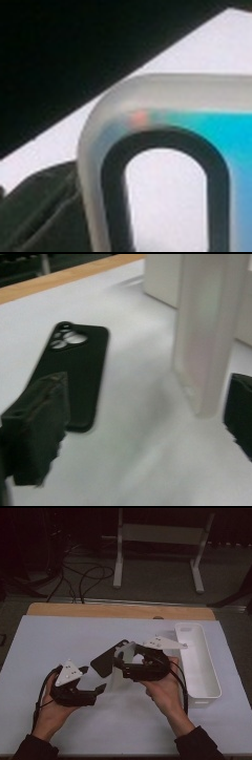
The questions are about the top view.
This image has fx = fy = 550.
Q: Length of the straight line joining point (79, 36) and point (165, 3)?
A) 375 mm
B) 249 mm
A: B
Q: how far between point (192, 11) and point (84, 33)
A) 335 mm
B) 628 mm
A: A
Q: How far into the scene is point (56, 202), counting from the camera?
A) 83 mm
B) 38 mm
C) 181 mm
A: A
